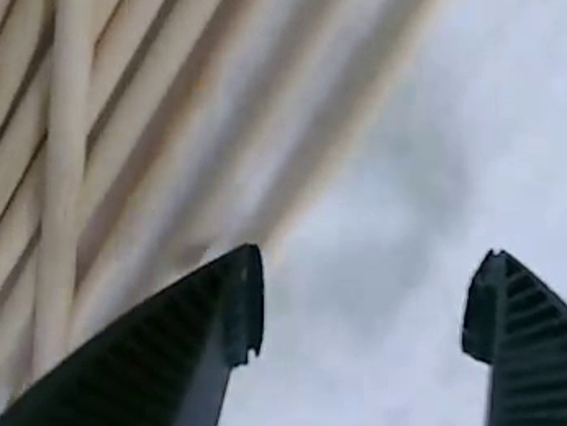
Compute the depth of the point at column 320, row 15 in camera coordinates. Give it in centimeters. 12.5
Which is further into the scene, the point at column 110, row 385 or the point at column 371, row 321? point at column 371, row 321
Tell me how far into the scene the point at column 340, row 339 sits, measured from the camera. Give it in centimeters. 15.5
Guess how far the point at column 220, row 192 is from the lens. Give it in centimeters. 13.8
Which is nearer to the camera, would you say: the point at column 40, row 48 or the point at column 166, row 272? point at column 40, row 48
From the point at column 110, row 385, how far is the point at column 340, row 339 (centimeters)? 6.7
